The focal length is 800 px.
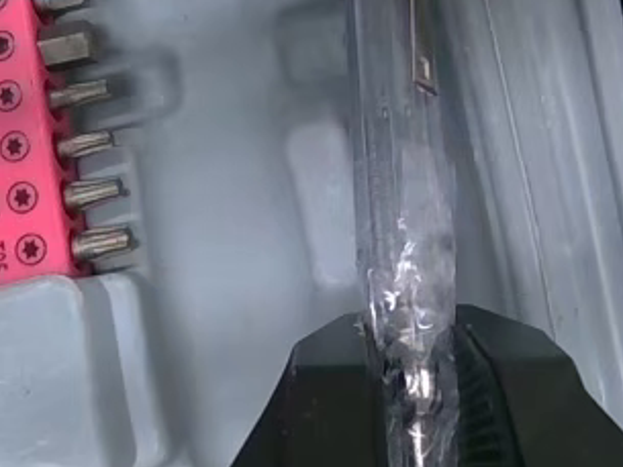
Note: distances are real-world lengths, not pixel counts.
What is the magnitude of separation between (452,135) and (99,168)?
0.173 feet

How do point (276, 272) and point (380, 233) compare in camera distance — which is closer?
point (380, 233)

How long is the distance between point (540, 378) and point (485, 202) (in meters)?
0.04

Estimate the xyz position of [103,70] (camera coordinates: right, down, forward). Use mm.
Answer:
(-32, -25, 123)

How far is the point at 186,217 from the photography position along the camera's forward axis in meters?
0.12

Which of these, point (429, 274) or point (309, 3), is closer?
point (429, 274)

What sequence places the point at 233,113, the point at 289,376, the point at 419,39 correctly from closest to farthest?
the point at 289,376 < the point at 419,39 < the point at 233,113

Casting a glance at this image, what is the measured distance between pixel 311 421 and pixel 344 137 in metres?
0.06

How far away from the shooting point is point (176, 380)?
0.378ft

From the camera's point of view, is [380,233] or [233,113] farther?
[233,113]

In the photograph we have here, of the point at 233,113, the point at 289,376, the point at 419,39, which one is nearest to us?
the point at 289,376

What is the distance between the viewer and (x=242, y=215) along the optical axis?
0.390ft

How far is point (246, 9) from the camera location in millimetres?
121

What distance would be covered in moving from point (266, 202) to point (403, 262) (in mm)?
31

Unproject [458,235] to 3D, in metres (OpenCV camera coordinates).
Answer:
(0.020, 0.000, 0.110)

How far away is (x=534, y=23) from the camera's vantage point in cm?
10.7

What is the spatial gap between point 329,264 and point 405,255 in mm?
23

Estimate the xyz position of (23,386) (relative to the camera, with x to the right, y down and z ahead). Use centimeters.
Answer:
(-4.0, 2.2, 11.2)

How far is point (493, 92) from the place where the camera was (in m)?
0.11

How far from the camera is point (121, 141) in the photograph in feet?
0.40

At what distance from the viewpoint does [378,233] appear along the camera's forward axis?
9.6 cm

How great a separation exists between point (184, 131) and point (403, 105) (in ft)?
0.13

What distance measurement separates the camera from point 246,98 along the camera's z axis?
4.73 inches
